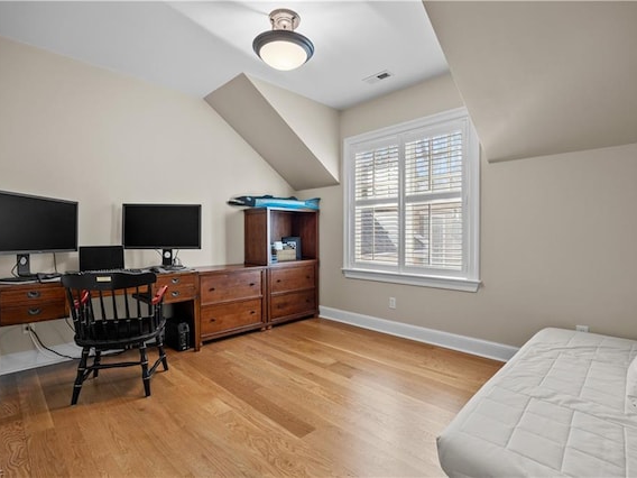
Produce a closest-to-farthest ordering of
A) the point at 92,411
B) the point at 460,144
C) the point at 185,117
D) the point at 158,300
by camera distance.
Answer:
the point at 92,411, the point at 158,300, the point at 460,144, the point at 185,117

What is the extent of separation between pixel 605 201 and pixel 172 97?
3960 millimetres

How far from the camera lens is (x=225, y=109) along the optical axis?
3.81 meters

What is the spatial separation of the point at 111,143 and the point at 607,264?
4210 millimetres

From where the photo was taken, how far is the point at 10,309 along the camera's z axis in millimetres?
2245

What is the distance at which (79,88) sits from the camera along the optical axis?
300cm

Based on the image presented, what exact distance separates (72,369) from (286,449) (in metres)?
2.08

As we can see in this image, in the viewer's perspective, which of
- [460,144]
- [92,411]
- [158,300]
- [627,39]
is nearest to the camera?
[627,39]

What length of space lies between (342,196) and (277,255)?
1.06 metres

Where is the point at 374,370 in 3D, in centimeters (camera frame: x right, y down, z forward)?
(44, 104, 267)

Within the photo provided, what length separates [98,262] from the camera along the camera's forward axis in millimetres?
2900

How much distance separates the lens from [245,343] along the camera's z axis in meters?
3.33

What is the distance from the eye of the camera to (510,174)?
2820 mm

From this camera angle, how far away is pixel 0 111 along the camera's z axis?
2.64 metres

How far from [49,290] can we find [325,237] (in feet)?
9.14

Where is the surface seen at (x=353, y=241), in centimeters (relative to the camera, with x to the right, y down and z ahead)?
(43, 3, 405)

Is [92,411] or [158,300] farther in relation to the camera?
[158,300]

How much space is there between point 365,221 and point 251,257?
1.39m

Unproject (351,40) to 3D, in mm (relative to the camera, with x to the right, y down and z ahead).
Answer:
(264, -1564, 2670)

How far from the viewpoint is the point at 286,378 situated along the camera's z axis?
254 centimetres

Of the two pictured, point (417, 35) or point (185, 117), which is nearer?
point (417, 35)

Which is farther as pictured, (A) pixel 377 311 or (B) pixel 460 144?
(A) pixel 377 311

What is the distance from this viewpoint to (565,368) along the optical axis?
1.75 m
